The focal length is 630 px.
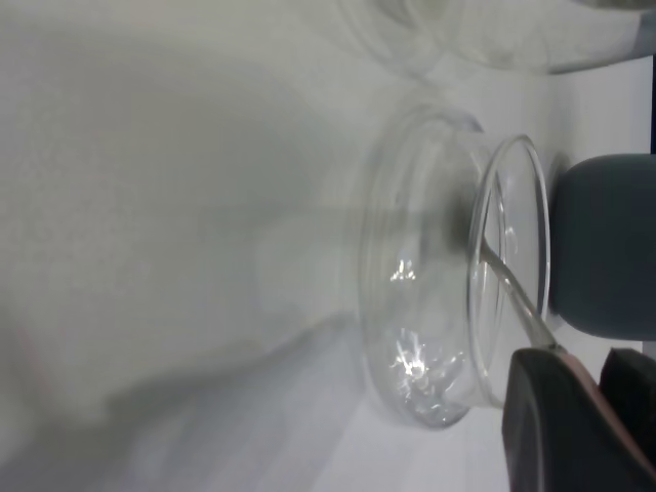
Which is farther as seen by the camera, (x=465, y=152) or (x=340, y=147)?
(x=465, y=152)

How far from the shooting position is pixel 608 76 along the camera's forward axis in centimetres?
45.1

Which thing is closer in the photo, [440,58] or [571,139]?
[440,58]

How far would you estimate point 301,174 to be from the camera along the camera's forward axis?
130 mm

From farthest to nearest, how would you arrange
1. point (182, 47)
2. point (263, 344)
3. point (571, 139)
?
point (571, 139) → point (263, 344) → point (182, 47)

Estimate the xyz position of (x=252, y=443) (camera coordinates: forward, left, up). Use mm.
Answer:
(120, 16, -36)

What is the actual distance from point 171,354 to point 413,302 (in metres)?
0.092

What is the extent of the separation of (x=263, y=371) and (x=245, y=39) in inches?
2.44

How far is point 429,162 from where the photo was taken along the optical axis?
18.4 centimetres

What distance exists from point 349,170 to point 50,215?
7.7cm

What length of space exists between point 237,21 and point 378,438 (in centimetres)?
10.9

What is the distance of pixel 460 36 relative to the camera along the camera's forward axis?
0.201 meters

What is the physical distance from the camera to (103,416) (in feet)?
0.297

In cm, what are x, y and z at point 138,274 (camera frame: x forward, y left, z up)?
(9.5, 2.9, -0.3)

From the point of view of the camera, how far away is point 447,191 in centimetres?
19.6

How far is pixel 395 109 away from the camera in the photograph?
6.45 inches

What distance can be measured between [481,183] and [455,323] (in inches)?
1.99

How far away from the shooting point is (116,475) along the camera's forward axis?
3.66 inches

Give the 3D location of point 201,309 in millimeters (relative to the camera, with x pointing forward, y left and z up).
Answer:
(106, 23, -9)

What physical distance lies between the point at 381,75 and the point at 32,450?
11.5 centimetres

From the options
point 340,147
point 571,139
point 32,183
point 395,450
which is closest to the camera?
point 32,183

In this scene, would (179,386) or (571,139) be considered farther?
(571,139)

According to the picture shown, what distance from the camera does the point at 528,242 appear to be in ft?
0.921
